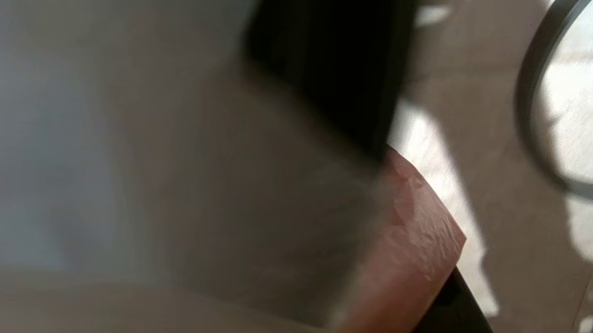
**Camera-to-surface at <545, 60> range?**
32.1 centimetres

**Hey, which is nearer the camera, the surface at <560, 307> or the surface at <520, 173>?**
the surface at <520, 173>

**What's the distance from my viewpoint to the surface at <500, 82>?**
33.5 centimetres

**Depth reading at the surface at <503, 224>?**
42.1 centimetres

